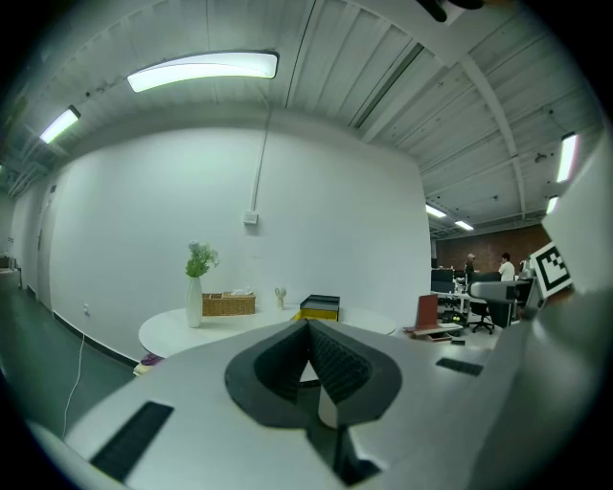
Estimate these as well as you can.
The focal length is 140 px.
What's the range from the camera to the spot at pixel (307, 315) (inches)?
27.6
Depth to the spot at pixel (358, 261), please. I need it in inches.
43.2
depth from camera for the spot at pixel (227, 171)
I need it in inches.
36.7
What is the distance between the spot at pixel (335, 210) and the spot at pixel (409, 331), measured point to point (inches)?
52.6
From where this photo was taken, how far away is the spot at pixel (335, 210) (inches)?
43.3
Depth reading at the spot at pixel (287, 289) (inches)?
37.5
